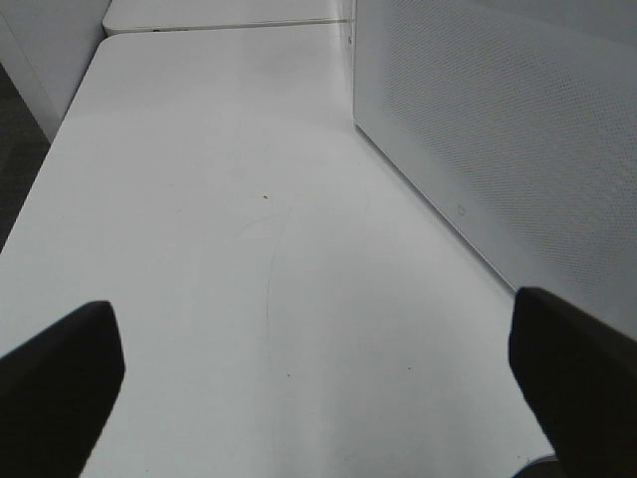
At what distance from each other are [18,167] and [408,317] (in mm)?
1549

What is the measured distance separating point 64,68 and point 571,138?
0.564m

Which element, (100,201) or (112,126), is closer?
(100,201)

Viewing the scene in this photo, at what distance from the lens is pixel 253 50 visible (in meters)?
0.661

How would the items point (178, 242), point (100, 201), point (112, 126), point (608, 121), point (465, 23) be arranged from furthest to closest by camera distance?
point (112, 126)
point (100, 201)
point (178, 242)
point (465, 23)
point (608, 121)

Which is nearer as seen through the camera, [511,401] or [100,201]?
[511,401]

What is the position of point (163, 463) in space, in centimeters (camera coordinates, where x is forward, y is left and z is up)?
(33.9, 10.4, -16.8)

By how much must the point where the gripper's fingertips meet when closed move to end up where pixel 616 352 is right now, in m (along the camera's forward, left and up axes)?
(-0.033, -0.053, 0.008)

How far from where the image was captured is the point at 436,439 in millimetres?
339

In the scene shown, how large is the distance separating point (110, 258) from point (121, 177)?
4.14 inches

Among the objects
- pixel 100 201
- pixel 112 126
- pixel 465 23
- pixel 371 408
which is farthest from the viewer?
pixel 112 126

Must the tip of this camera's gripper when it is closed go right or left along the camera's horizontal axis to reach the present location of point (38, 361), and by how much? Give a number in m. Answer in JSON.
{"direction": "left", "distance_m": 0.050}

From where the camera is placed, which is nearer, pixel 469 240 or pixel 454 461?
pixel 454 461

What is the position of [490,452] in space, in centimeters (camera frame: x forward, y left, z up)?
(33.1, -11.6, -15.7)

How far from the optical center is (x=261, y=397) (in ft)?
1.193

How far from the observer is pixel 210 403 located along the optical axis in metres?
0.363

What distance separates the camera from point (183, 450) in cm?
34.3

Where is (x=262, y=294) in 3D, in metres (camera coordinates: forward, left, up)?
(0.419, 0.046, -0.066)

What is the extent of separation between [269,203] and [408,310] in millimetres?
172

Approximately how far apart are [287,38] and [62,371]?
641mm

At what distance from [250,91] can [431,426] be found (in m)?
0.429

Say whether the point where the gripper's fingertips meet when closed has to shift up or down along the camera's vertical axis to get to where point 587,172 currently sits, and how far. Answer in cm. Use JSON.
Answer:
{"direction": "up", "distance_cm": 5.7}

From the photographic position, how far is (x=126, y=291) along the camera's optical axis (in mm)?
429

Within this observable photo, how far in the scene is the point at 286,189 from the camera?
1.626ft

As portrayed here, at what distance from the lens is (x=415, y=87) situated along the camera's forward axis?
0.408 metres

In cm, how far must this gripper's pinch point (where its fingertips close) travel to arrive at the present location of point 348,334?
27.9

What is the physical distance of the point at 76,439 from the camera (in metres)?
0.101
